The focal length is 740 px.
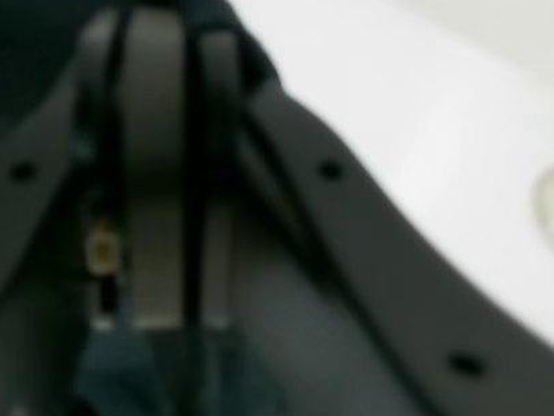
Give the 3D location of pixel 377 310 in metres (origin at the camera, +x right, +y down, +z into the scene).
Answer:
(0.008, 0.009, 0.068)

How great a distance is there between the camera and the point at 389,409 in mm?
66

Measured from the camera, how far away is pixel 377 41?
558 millimetres

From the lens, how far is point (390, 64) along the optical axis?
1.825 ft

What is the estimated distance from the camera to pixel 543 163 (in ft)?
1.861

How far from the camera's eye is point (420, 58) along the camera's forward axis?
56.5cm

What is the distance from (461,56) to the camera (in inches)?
22.60

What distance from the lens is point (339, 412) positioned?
7.8 cm

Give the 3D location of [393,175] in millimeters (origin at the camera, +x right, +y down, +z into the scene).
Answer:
(79, -25, 535)

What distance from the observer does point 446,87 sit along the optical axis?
0.564m

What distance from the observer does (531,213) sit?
1.817ft
